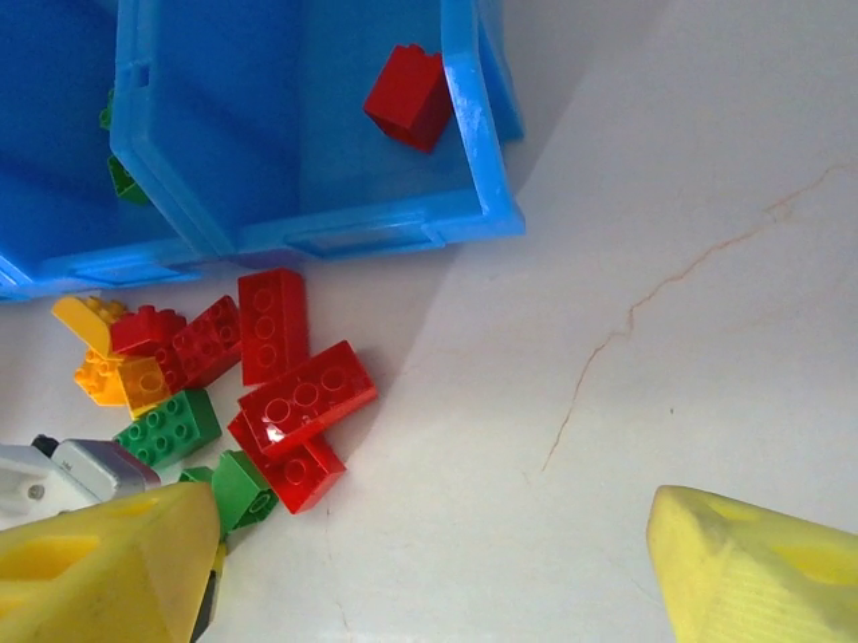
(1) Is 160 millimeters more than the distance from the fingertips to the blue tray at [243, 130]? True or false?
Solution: false
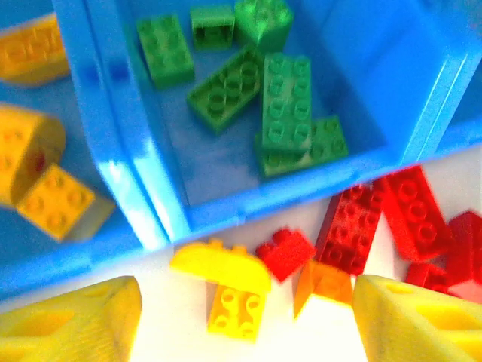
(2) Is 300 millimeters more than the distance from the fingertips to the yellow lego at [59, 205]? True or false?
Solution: true
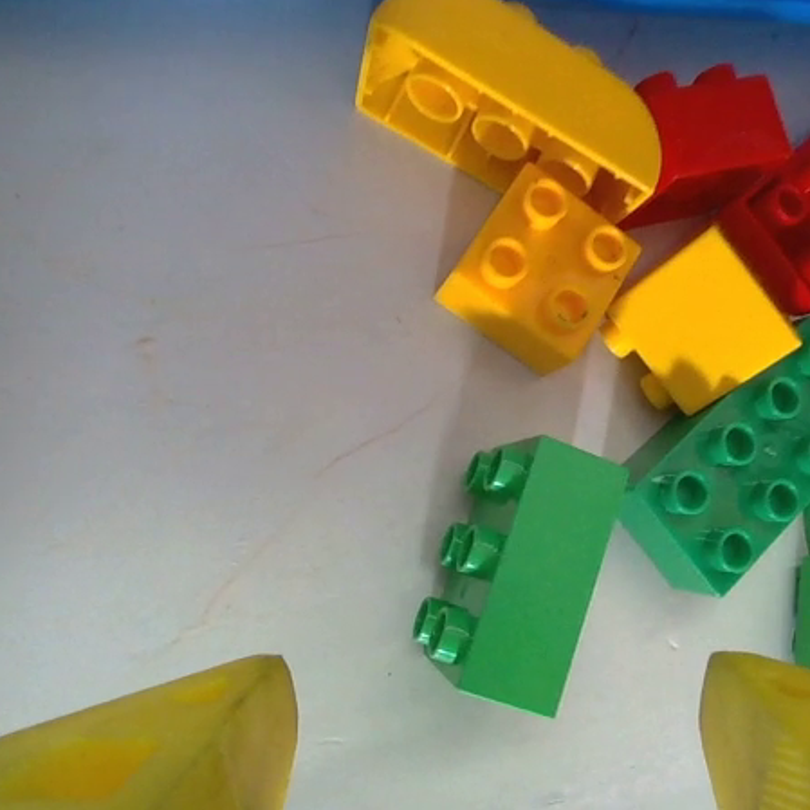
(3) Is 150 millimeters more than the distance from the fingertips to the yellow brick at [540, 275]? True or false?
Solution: true
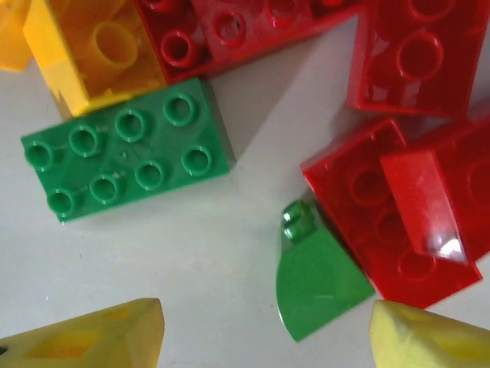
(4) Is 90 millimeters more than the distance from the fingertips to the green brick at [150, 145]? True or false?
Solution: true
